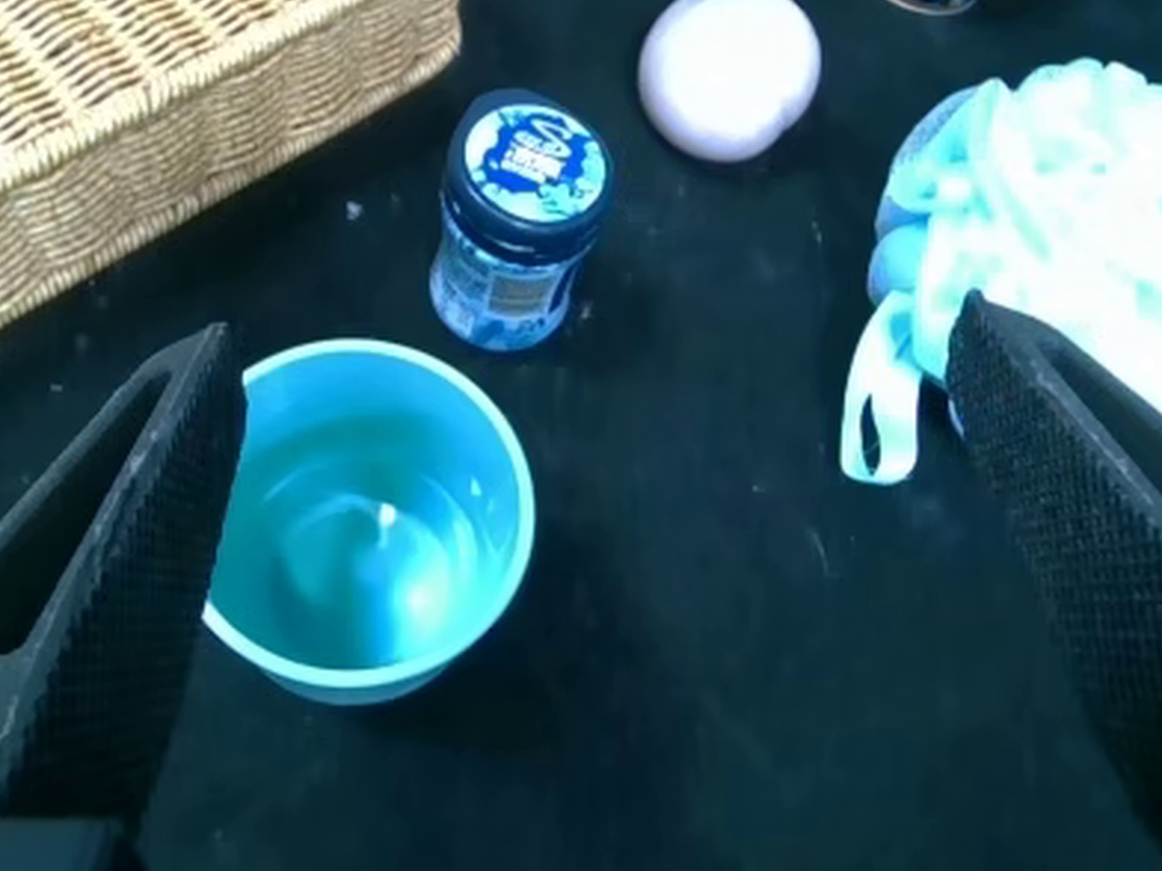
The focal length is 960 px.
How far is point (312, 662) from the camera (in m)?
0.279
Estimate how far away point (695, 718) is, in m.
0.292
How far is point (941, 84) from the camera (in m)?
0.415
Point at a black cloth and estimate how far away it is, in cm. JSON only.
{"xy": [757, 709], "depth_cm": 29.5}
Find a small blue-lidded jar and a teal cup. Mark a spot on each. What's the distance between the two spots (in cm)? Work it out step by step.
Small blue-lidded jar: at (526, 170), depth ≈ 26.9 cm
Teal cup: at (380, 508), depth ≈ 29.6 cm
Gap in the image plane ≈ 10.8 cm
Depth gap = 29.6 − 26.9 = 2.7 cm
Straight-line distance = √(gap in the image plane² + depth gap²) = √(10.8² + 2.7²) = 11.1 cm
